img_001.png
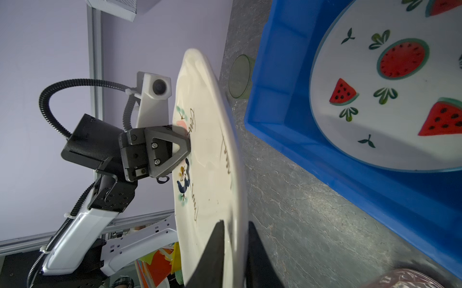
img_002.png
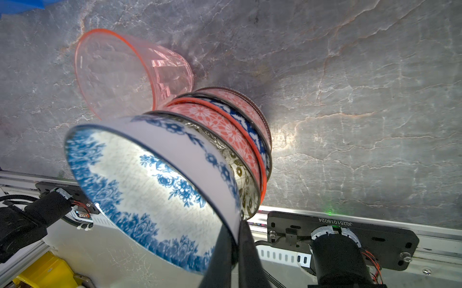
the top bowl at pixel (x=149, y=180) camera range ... 143 mm
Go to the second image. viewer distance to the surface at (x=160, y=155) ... 68 mm
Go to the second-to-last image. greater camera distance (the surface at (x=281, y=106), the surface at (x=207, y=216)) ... the surface at (x=281, y=106)
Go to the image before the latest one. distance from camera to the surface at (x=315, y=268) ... 283 mm
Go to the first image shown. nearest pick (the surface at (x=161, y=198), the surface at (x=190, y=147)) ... the surface at (x=190, y=147)
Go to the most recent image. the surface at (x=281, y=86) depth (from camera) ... 192 mm
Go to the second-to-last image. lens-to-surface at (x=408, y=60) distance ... 166 mm
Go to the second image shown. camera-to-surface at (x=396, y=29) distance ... 149 mm
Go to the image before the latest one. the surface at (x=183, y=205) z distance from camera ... 208 mm
